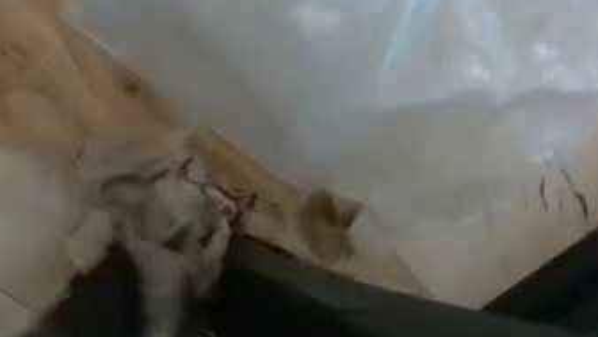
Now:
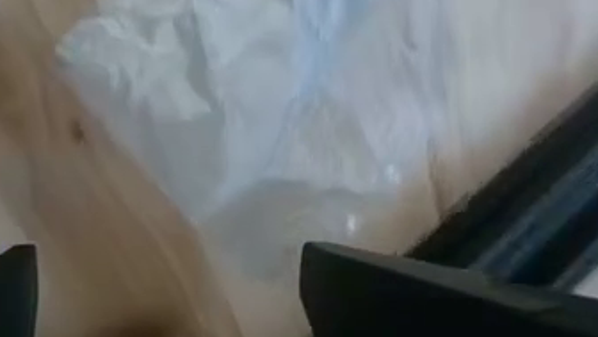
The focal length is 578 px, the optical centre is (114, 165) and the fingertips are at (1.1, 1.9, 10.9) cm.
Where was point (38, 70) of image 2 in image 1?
[55, 26]
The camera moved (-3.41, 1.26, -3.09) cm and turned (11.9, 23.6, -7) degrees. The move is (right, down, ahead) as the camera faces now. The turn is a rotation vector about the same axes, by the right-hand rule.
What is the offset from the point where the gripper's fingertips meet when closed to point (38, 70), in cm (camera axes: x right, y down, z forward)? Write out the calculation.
Match in image 1: (55, 26)
Lens distortion: small
With the camera's turn undone = (55, 26) rotated by (-11.9, -23.6, 7) degrees = (-193, 118)
Disparity in x = -193 − 38 = -231 px
Pixels from centre = -193 − 114 = -307 px
Depth = (focal length × move right − pixels from centre × move ahead) ÷ disparity = (578 × (-3.41) − (-307) × (-3.09)) ÷ (-231) = (-1970.98 − 948.63) ÷ (-231) = -2919.61 ÷ (-231) = 12.6 cm
Right of the camera = (x − centre x) × depth ÷ focal length = (38 − 114) × 12.6 ÷ 578 = -1.7 cm
Down from the camera = (y − centre y) × depth ÷ focal length = (70 − 165) × 12.6 ÷ 578 = -2.1 cm
From the fingertips = (right, down, depth) − fingertips = (-1.7, -2.1, 12.6) − (1.1, 1.9, 10.9) = (-2.8, -4.0, 1.7) cm
Would the fingertips close on that exact spot? no
